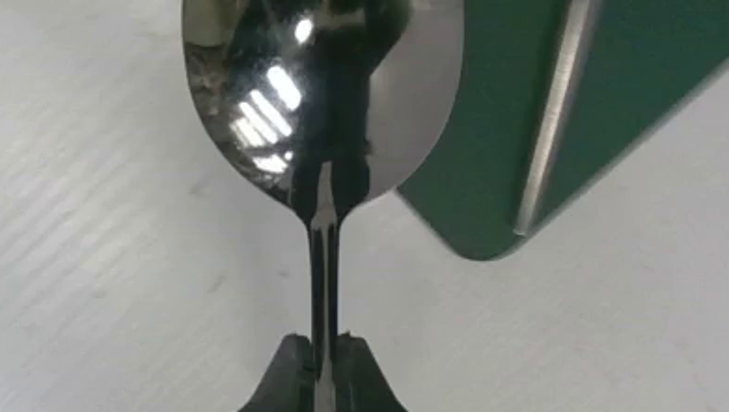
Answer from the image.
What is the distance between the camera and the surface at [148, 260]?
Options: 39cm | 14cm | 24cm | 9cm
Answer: 24cm
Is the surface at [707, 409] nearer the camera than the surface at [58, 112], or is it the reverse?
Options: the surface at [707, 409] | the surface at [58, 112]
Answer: the surface at [58, 112]
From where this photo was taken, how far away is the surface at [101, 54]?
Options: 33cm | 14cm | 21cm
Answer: 21cm
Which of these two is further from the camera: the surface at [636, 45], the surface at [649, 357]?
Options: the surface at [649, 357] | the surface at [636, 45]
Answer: the surface at [649, 357]
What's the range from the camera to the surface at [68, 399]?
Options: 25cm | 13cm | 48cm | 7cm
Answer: 25cm
